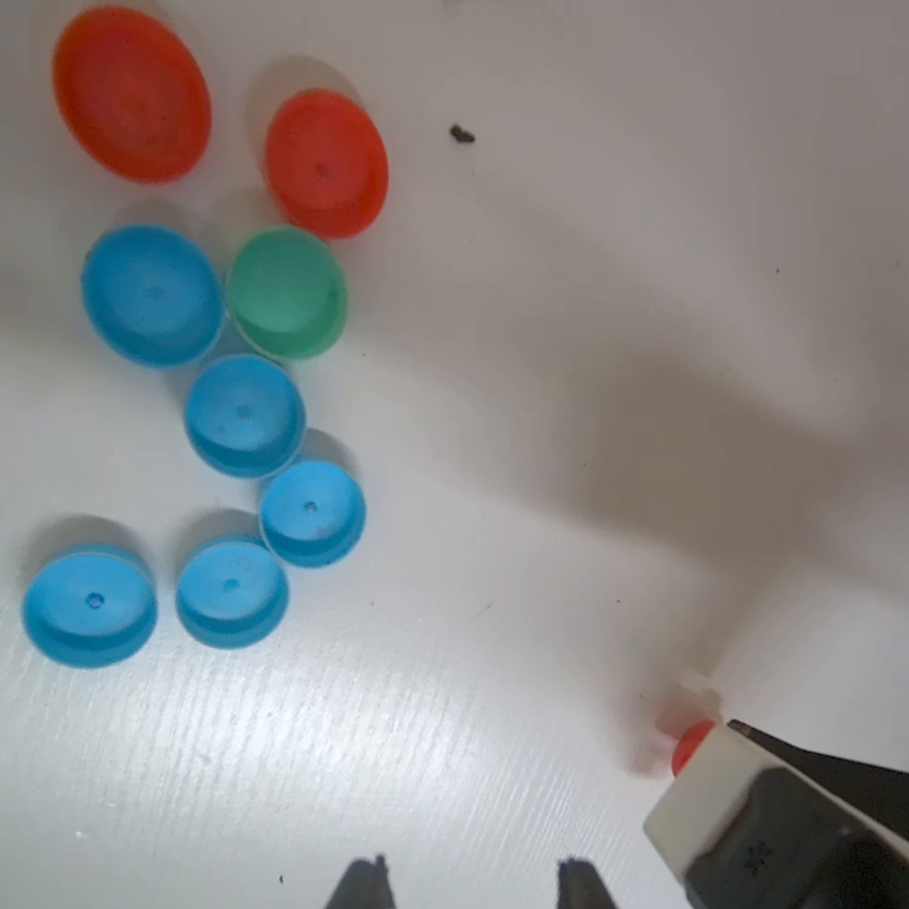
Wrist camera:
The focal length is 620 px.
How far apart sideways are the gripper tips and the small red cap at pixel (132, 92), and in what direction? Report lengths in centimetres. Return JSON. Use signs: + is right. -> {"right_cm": -6.5}
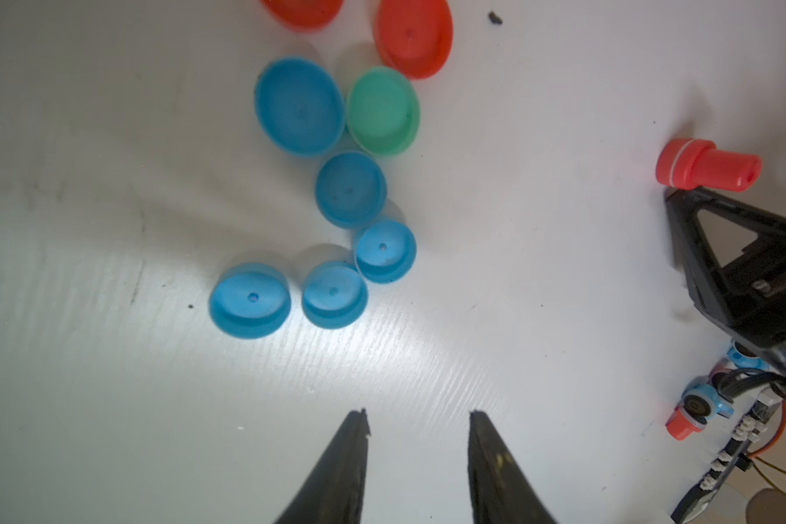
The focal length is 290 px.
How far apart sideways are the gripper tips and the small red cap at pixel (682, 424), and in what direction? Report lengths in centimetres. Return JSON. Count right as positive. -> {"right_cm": 30.1}
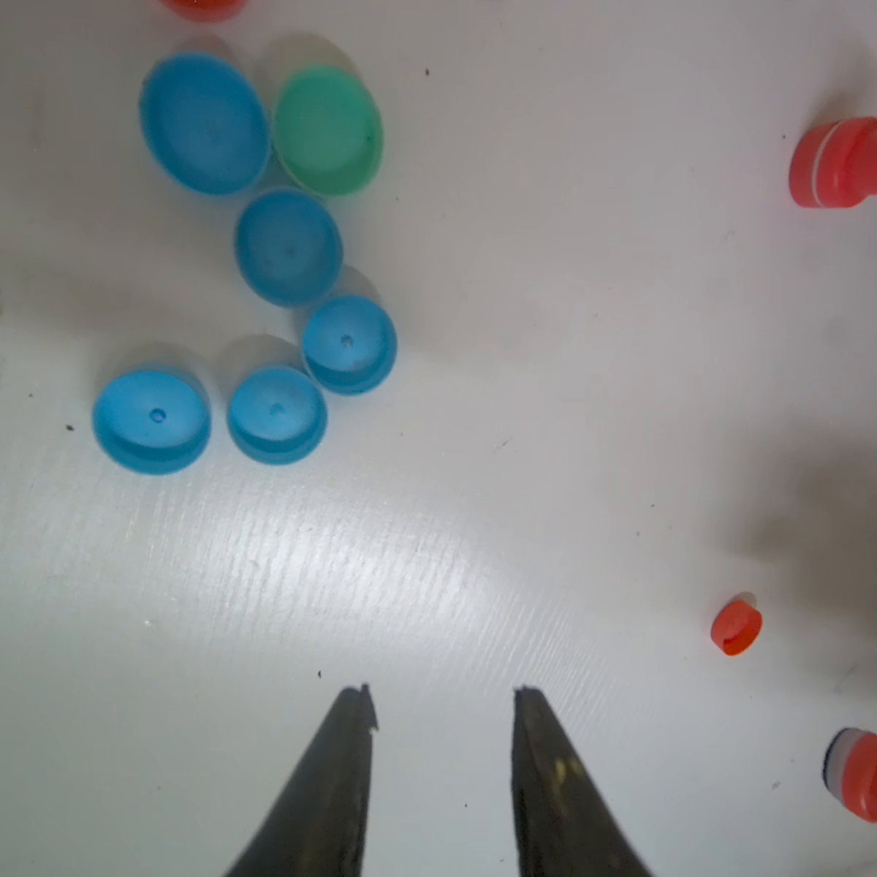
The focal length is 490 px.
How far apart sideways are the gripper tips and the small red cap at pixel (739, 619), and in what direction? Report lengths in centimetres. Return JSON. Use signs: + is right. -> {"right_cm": 15.0}
